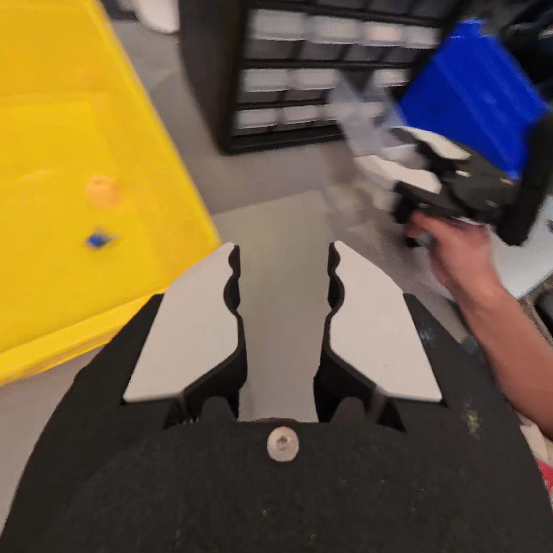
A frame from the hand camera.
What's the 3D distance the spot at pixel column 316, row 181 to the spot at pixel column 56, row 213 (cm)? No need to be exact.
About 30 cm.
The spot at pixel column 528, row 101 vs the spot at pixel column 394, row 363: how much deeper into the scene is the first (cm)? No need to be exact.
About 36 cm.
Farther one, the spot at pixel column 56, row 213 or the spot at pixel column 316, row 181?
The spot at pixel column 316, row 181.
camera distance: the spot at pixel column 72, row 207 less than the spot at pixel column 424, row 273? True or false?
True.
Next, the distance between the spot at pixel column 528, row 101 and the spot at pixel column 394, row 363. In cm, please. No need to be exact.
About 65 cm.
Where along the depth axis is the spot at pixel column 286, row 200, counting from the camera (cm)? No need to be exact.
About 33 cm.
